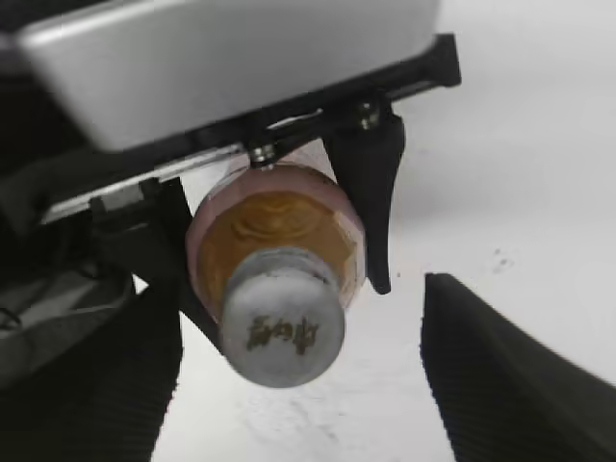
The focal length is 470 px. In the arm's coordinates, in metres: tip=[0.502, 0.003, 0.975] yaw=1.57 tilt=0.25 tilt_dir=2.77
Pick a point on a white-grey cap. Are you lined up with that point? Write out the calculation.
White-grey cap: pixel (281, 319)
Where the gripper would land: (305, 312)
Offset right in the image: about -0.007 m
Offset up in the image: about 0.005 m
Image right, in the arm's axes = (cos(yaw), sin(yaw)) = (cos(1.57), sin(1.57)) = (0.001, 1.000)
Image up, in the arm's axes = (-sin(yaw), cos(yaw)) = (-1.000, 0.001)
Move = offset right * image right + offset up * image up = -0.007 * (0.001, 1.000) + 0.005 * (-1.000, 0.001) = (-0.005, -0.007) m
Goal = tip + move = (0.502, 0.003) + (-0.005, -0.007) = (0.497, -0.004) m
Length of the move = sqrt((-0.005)^2 + (-0.007)^2) = 0.009 m
Lined up (within 0.02 m)? 0.009 < 0.02, so yes
